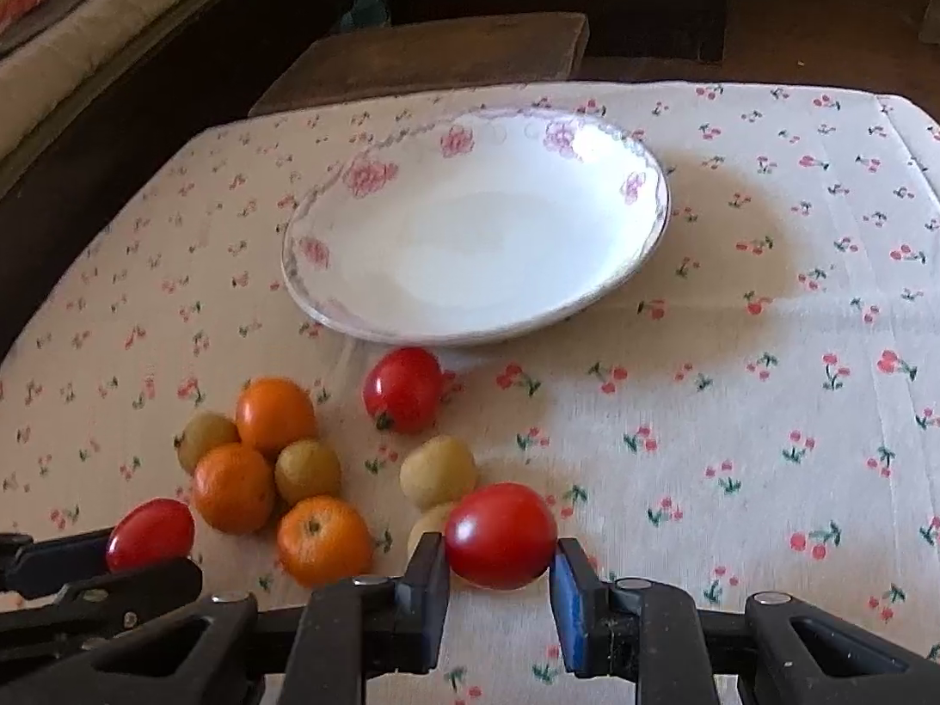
Suppose someone mistakenly exchanged the positions of the red tomato at [501, 529] and the tangerine at [325, 541]. Would the red tomato at [501, 529] end up on the right or left of the tangerine at [325, 541] from this camera's view?
left

If a strip of tape covers one side edge of the picture far enough to hide the red tomato at [501, 529] but not the tangerine at [325, 541], which edge is it on: right or left?
right

Would it be correct to say the tangerine at [325, 541] sits farther from the lens than the red tomato at [501, 529]?
yes

